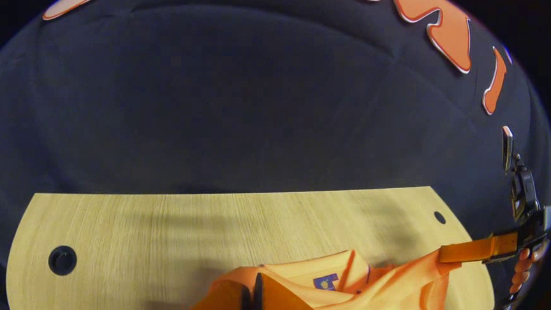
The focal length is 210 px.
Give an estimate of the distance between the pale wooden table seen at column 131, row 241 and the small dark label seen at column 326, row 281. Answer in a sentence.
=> The small dark label seen at column 326, row 281 lies at a distance from the pale wooden table seen at column 131, row 241 of about 27.9 centimeters.
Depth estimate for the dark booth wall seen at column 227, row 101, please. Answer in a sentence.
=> From the viewpoint of this photo, the dark booth wall seen at column 227, row 101 is 22.1 centimeters away.
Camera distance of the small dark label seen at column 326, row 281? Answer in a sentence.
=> Measured from the camera, the small dark label seen at column 326, row 281 is 21.7 centimeters away.
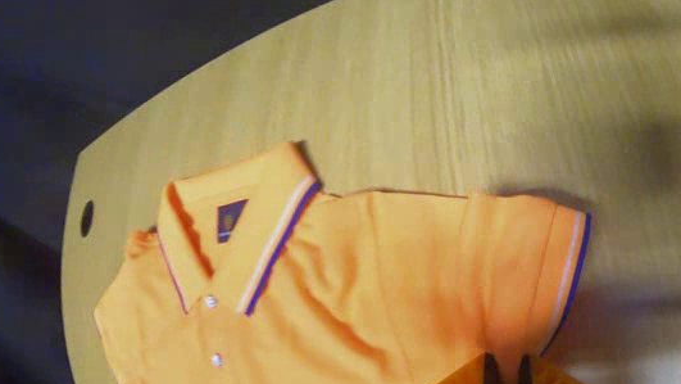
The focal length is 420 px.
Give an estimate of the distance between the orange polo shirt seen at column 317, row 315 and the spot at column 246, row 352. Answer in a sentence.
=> The spot at column 246, row 352 lies at a distance from the orange polo shirt seen at column 317, row 315 of about 7.1 centimeters.
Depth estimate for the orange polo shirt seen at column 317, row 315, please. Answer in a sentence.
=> From the viewpoint of this photo, the orange polo shirt seen at column 317, row 315 is 22.4 centimeters away.
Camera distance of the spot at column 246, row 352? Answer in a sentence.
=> Measured from the camera, the spot at column 246, row 352 is 25.0 centimeters away.
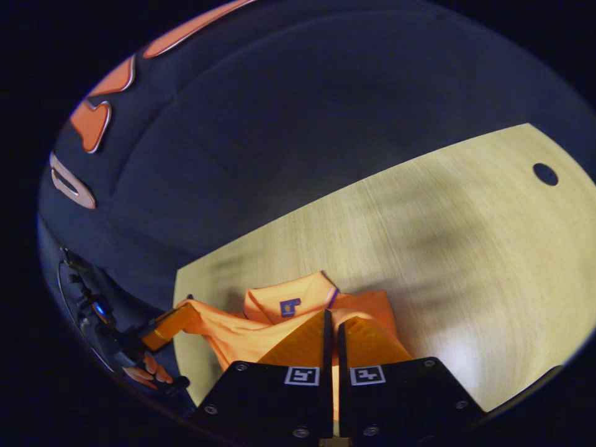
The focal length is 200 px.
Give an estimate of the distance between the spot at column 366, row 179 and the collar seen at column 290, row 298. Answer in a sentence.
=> The collar seen at column 290, row 298 lies at a distance from the spot at column 366, row 179 of about 24.5 centimeters.
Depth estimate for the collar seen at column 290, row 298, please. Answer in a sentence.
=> From the viewpoint of this photo, the collar seen at column 290, row 298 is 26.4 centimeters away.
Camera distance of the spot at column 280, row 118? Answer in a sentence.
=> Measured from the camera, the spot at column 280, row 118 is 21.0 centimeters away.
